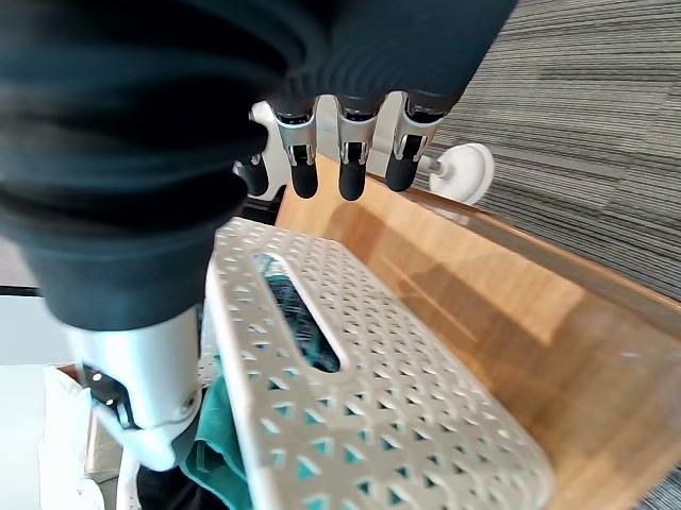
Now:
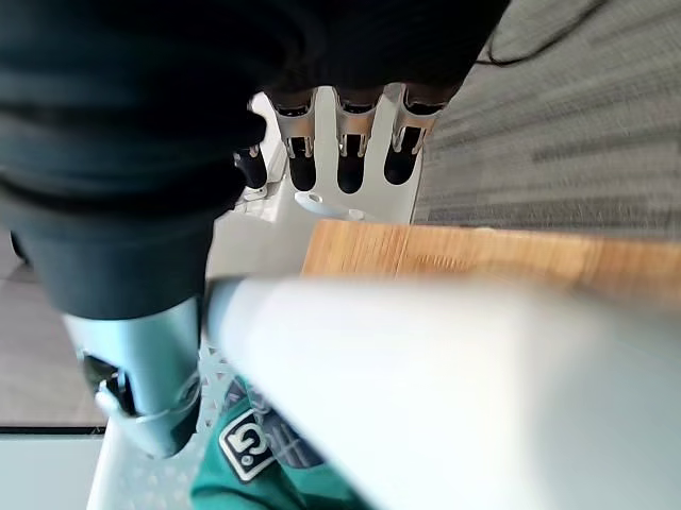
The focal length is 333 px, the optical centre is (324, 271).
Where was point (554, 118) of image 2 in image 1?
[574, 23]
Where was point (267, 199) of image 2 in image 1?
hidden
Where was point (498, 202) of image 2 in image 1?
[498, 110]
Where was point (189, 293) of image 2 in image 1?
on the gripper
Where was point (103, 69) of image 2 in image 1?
on the gripper
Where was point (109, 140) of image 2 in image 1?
on the gripper
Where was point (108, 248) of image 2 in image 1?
on the gripper
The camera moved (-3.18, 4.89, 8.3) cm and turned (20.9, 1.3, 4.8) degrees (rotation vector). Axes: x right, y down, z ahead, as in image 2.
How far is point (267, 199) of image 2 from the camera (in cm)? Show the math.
Match in image 1: hidden, so can't triangulate
Depth by eye: about 62.8 cm
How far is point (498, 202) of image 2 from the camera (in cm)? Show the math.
Match in image 1: (498, 110)
Lens distortion: small
With the camera's turn undone = (498, 110) rotated by (-20.9, -1.3, -4.8) degrees = (464, 232)
Shift in x = 464 - 498 = -34 px
Pixels from centre = 464 - 324 = 140 px
Depth = (focal length * move right - pixels from centre * move ahead) / shift = (333 * (-3.18) - 140 * 8.3) / (-34) = (-1058.94 - 1162) / (-34) = -2220.94 / (-34) = 65.3 cm
